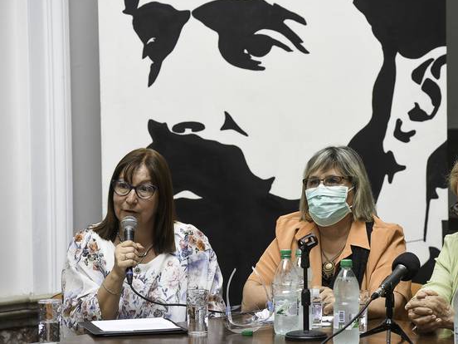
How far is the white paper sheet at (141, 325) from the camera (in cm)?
568.6
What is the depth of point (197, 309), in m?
5.49
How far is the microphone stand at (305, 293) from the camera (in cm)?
498.3
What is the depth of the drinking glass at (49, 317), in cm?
506.3
